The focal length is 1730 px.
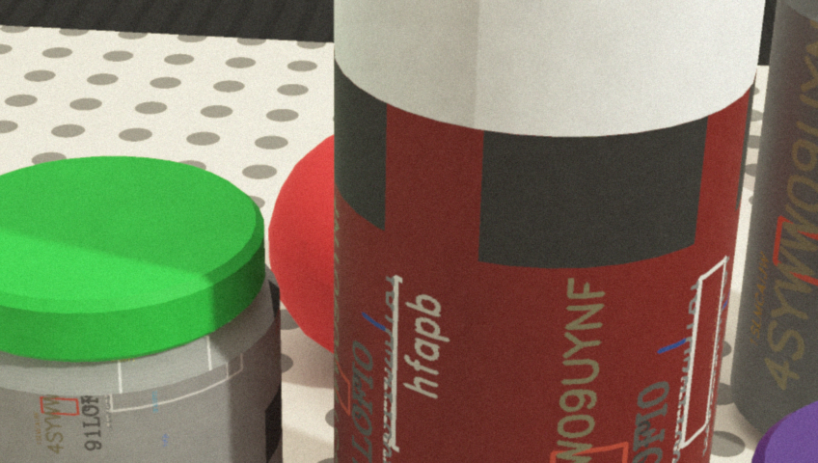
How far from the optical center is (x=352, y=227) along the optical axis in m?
0.359

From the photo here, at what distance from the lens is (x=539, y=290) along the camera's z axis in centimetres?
33.8

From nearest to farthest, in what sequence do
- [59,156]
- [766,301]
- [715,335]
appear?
1. [715,335]
2. [766,301]
3. [59,156]

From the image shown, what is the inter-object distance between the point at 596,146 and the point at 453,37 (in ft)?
0.111

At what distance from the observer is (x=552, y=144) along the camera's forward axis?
32.4 centimetres

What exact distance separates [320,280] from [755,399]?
0.131 meters

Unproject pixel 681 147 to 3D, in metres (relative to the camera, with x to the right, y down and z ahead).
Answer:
(0.052, -0.016, 0.332)

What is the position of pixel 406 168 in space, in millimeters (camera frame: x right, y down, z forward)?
(0, -12, 338)

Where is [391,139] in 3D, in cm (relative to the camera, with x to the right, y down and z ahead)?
(-0.3, -1.8, 33.8)

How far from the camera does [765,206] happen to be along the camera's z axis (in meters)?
0.482

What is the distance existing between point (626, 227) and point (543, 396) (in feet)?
0.132

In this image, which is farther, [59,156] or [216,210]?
[59,156]

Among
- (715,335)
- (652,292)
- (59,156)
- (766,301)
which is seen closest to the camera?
(652,292)

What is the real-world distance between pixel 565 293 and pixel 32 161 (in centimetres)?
38.0

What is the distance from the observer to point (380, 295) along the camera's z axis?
0.356 metres

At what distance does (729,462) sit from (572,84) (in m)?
0.214

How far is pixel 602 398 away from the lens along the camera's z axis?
1.154 ft

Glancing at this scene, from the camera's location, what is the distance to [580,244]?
0.334 metres

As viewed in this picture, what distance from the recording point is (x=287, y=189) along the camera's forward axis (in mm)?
523

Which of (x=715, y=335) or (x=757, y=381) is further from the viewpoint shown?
(x=757, y=381)

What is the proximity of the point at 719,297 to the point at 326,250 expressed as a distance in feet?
0.544

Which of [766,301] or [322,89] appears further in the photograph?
[322,89]

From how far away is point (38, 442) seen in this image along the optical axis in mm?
366
